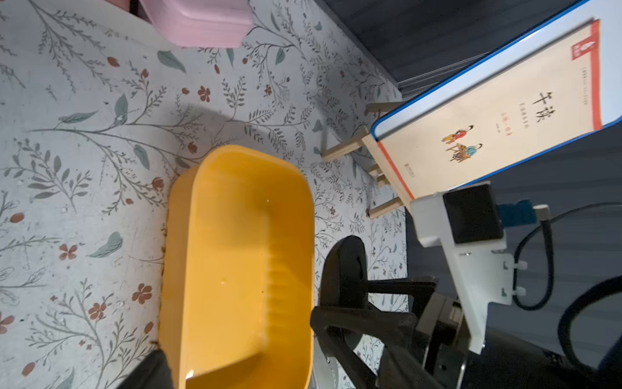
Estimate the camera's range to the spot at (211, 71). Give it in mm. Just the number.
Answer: 316
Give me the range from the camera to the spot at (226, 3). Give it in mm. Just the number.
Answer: 225
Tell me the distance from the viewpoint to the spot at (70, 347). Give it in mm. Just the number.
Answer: 191
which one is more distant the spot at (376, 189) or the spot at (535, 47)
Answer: spot at (376, 189)
